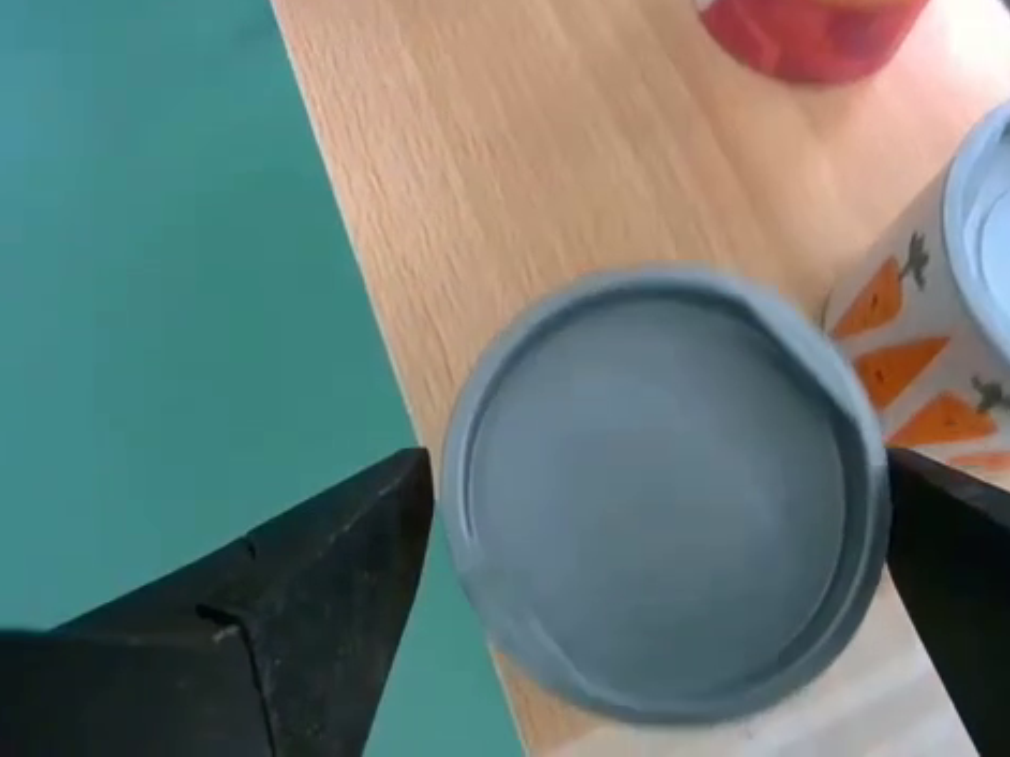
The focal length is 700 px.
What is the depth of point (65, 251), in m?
0.315
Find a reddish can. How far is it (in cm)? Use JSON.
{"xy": [811, 24], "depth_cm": 16.6}
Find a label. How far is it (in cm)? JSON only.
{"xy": [901, 367], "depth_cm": 13.3}
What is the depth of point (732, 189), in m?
0.179
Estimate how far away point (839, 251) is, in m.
0.175
